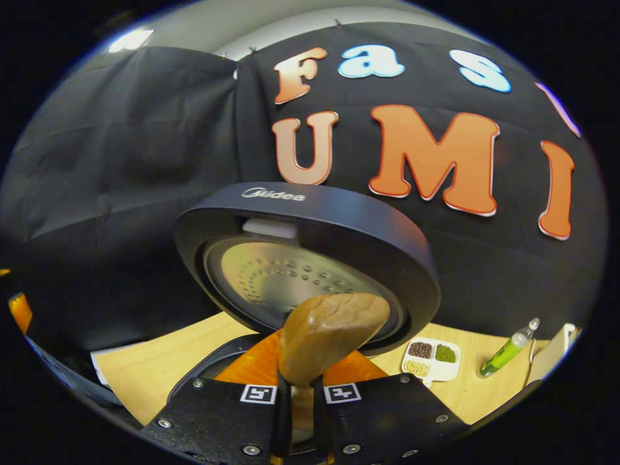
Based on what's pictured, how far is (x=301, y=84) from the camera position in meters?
0.54

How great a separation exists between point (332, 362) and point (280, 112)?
0.80 metres

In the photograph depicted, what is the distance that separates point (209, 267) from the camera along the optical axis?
0.524 ft

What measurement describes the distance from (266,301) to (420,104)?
2.097 feet

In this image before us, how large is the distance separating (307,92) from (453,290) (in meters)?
0.85

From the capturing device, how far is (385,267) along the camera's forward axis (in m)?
0.08

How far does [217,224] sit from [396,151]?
0.54 metres

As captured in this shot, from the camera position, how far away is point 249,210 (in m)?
0.09

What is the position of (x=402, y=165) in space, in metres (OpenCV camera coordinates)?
(0.253, -0.208, 0.495)

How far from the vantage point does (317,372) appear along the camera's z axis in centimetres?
7.3

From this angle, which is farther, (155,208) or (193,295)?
(193,295)

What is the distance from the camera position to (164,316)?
0.84m

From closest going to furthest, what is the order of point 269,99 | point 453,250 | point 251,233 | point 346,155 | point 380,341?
point 251,233 → point 380,341 → point 453,250 → point 346,155 → point 269,99

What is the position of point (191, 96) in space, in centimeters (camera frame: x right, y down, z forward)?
(-53.1, -72.6, 63.1)

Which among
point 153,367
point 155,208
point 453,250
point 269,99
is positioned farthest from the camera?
point 155,208

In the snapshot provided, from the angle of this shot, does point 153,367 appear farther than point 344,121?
No

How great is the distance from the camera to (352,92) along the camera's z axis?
1.554 ft

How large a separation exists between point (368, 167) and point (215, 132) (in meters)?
0.69

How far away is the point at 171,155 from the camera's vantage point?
71.6 cm

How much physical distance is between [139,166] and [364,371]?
1054mm

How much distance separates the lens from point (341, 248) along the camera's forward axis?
0.09 m

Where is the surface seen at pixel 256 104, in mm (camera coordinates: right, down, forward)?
(-209, -597, 672)

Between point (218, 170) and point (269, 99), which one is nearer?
point (269, 99)
